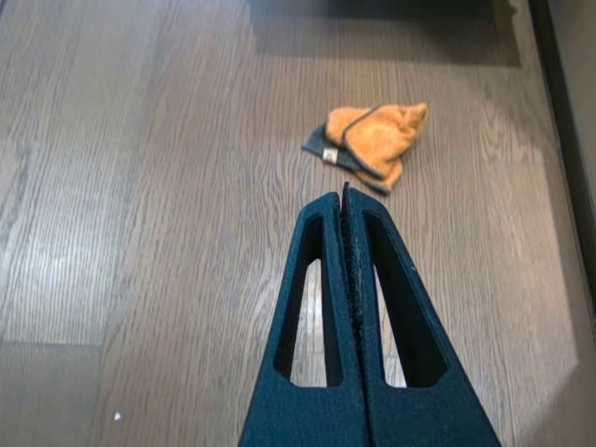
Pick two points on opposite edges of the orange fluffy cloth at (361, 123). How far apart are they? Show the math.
Actual size ≈ 12.0 cm
Opposite edges: (336, 109), (405, 150)
Apparent size = √((405 - 336)² + (150 - 109)²) = 80 px
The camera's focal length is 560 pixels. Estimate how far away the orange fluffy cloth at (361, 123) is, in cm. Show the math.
Distance = focal length × actual size / apparent size = 560 × 12.0 / 80 = 84.0 cm
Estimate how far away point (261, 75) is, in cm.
89.2
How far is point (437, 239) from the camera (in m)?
0.779
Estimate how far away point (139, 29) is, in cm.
92.1
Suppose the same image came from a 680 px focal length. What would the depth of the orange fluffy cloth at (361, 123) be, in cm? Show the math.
Distance = focal length × actual size / apparent size = 680 × 12.0 / 80 = 102.0 cm
